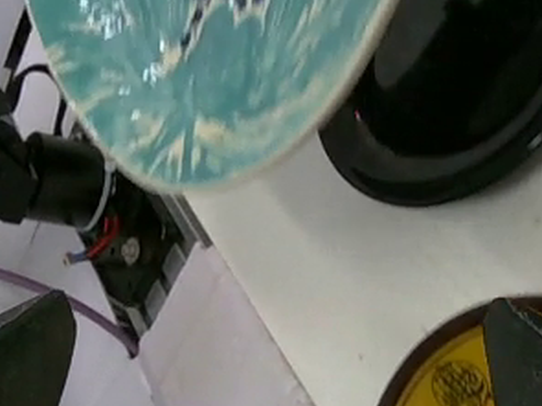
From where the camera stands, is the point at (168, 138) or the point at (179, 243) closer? the point at (168, 138)
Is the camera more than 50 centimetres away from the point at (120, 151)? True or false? false
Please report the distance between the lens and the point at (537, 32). ~26.7 centimetres
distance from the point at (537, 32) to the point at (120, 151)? ~15.9 centimetres
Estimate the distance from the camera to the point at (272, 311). ~37.1 centimetres
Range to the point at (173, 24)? ~23.7 centimetres
